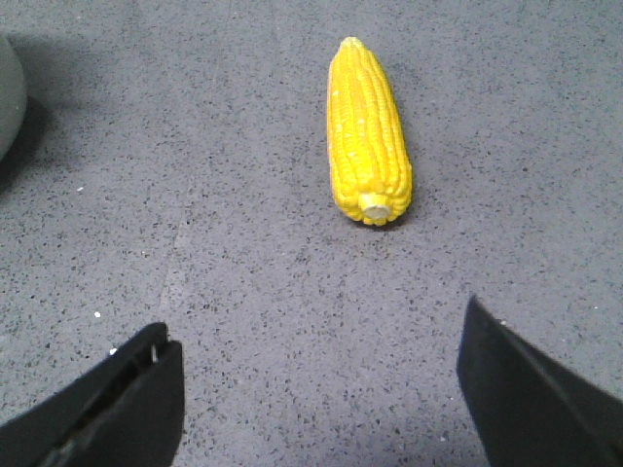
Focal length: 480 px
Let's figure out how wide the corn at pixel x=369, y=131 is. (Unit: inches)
1.9 in
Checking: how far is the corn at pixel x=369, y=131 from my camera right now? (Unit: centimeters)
30.2 cm
